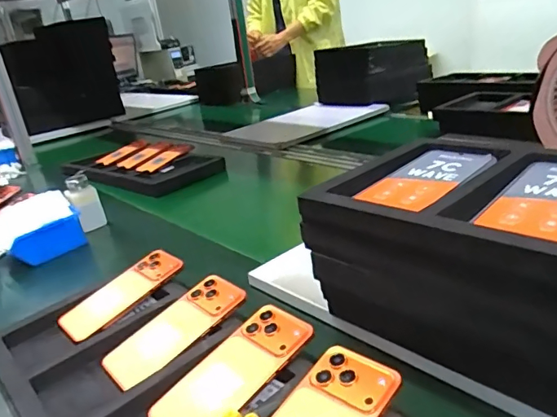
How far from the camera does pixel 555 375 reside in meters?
0.329

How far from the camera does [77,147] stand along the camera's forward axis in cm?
190.0

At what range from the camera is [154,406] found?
1.441 feet

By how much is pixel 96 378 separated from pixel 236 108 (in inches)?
64.44

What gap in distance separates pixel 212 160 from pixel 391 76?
2.582 feet

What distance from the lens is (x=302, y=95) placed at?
2.259 meters

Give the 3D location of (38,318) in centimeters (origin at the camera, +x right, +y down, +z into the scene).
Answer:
(-30.5, 14.1, 59.6)

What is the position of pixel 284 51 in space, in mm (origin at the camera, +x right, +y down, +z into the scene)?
(28, -766, 2283)

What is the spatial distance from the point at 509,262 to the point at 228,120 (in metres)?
1.811

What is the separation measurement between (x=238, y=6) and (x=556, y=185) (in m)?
1.637

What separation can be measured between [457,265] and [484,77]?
4.088 ft

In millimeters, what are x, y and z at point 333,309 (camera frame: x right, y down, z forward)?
(60, 111, 511)

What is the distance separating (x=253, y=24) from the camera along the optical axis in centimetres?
242.8

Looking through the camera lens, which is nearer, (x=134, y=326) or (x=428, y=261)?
(x=428, y=261)

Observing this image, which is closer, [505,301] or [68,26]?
[505,301]

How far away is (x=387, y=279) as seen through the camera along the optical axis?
1.306 feet

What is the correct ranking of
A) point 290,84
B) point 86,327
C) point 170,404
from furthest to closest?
point 290,84, point 86,327, point 170,404

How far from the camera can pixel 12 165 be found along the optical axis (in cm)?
141.0

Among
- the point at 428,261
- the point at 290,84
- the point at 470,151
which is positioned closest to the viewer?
the point at 428,261

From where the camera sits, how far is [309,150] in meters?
1.268

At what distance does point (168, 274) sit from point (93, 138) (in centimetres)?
147.9

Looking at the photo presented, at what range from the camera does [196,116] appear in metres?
2.153
